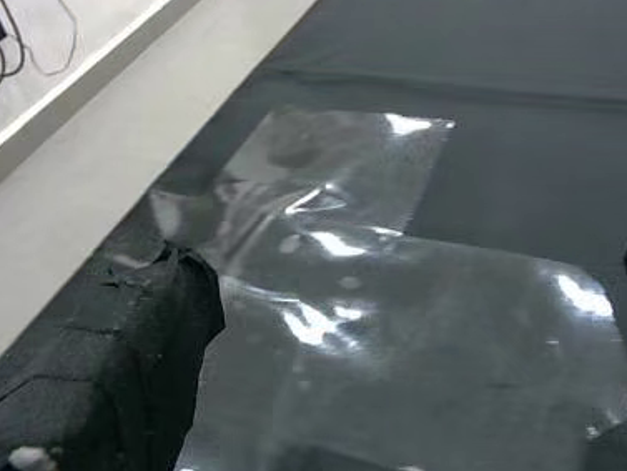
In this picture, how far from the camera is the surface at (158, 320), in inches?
3.1 in
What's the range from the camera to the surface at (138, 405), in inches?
3.1 in
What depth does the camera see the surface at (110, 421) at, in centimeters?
7.3 cm
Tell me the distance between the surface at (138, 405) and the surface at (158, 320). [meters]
0.009 m
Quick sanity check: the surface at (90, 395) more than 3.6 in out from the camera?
no
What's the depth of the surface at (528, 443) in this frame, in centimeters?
11.3 cm
